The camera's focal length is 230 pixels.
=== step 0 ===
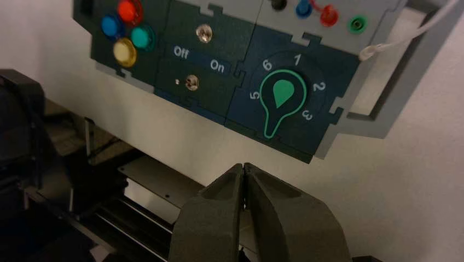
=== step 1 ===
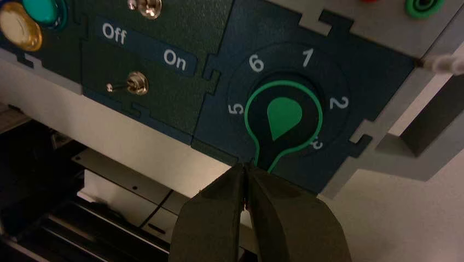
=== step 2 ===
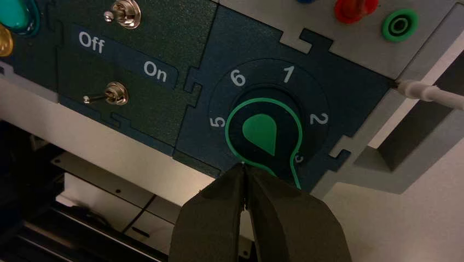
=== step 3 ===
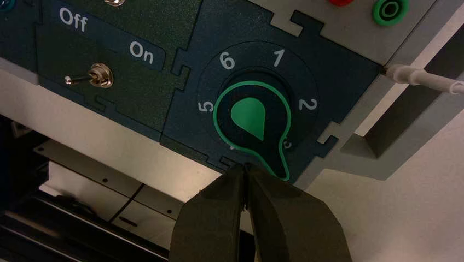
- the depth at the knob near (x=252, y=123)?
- Roughly 12.4cm from the viewpoint.
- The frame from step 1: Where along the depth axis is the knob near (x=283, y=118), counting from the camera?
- Its depth is about 12.4cm.
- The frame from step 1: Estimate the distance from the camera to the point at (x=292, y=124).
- Around 12.4cm.
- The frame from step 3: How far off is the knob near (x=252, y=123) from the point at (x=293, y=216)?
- Around 6.0cm, point to point.
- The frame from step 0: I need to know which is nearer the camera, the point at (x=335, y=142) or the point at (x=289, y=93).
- The nearer one is the point at (x=289, y=93).
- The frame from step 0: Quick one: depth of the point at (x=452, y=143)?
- Looks like 25.8cm.
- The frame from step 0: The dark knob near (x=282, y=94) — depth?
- Its depth is about 20.5cm.
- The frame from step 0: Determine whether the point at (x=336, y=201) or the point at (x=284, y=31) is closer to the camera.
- That's the point at (x=284, y=31).
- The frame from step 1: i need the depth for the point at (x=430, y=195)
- Depth: 23.2cm.
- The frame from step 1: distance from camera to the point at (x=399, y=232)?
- Roughly 25.9cm.
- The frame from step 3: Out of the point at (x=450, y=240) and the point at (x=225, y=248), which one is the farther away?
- It would be the point at (x=450, y=240).
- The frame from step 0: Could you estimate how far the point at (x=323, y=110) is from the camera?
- Somewhere near 21.5cm.
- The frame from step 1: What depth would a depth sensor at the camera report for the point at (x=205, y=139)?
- Roughly 16.9cm from the viewpoint.
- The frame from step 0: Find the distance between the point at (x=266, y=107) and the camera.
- It's roughly 21.4cm from the lens.
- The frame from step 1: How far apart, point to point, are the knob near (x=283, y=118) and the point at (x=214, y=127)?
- I'd say 5.5cm.
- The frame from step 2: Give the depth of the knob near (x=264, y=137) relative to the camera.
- Depth: 12.5cm.
